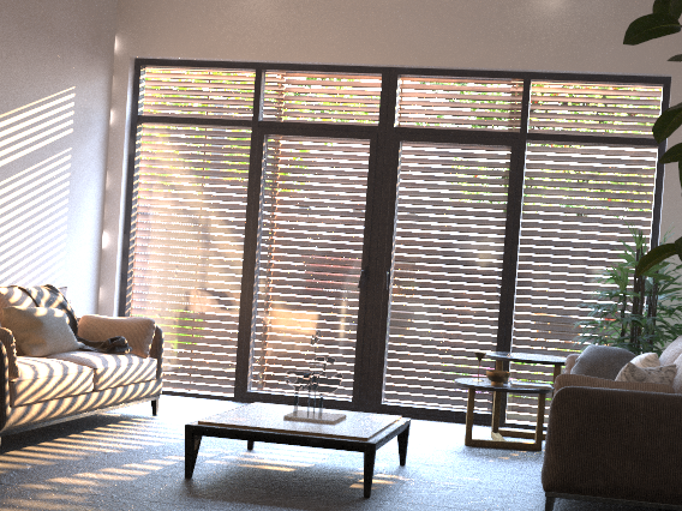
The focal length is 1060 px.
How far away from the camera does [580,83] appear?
28.4ft

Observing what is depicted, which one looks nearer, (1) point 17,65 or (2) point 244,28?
(1) point 17,65

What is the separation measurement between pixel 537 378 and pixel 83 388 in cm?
374

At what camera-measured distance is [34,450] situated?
627 cm

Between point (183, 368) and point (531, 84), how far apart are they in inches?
151

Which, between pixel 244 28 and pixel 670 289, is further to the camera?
pixel 244 28

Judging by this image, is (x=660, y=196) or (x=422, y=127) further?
(x=422, y=127)

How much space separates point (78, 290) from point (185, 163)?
1.44 m

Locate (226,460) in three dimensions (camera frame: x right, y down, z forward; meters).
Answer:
(-0.68, 1.22, 6.34)

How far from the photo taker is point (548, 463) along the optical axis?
17.0 ft

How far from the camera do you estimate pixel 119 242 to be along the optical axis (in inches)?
369

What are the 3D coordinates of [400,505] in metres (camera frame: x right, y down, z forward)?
(0.30, 1.28, 5.35)

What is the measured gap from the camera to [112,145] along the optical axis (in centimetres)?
940

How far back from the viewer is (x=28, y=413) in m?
6.14

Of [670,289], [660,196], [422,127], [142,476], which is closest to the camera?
[142,476]

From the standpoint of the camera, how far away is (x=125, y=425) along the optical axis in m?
7.45

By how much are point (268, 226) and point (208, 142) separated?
0.91 m

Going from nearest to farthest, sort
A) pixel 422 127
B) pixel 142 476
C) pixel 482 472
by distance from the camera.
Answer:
pixel 142 476 < pixel 482 472 < pixel 422 127

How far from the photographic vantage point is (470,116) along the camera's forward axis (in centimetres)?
885

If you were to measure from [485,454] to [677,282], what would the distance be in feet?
6.42

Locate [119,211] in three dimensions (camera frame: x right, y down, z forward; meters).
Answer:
(-1.91, -0.37, 9.36)

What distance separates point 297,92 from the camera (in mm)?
9201

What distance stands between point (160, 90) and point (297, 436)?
4784 mm
